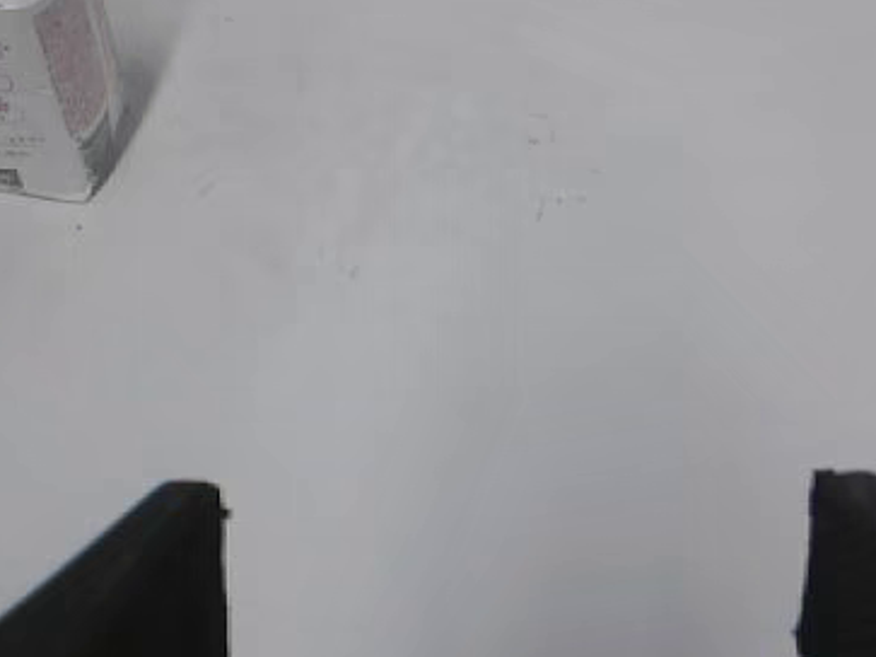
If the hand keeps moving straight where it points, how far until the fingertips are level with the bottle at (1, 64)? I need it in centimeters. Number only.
29.2

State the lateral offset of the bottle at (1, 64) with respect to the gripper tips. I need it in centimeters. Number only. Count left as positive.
+16.4

